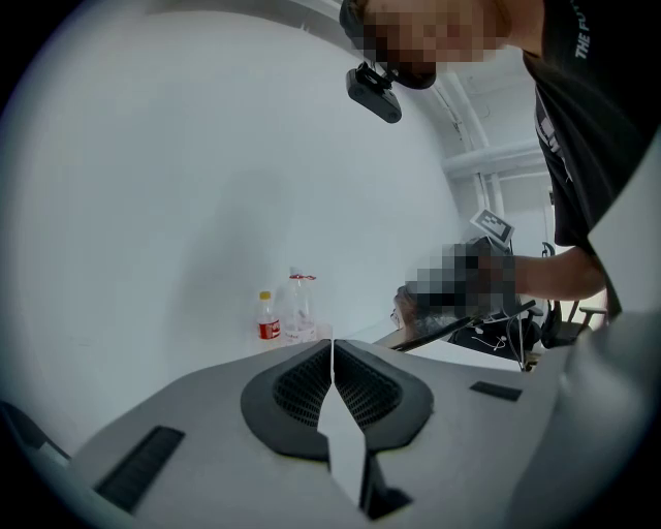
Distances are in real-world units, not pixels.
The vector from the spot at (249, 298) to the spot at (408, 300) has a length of 39.4 centimetres.
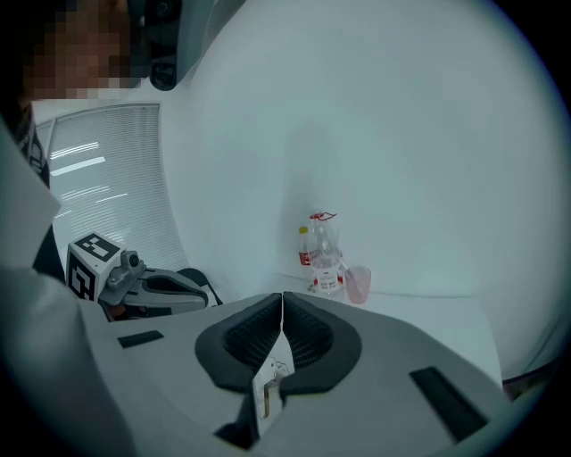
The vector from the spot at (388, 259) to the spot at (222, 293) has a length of 117.8 centimetres.
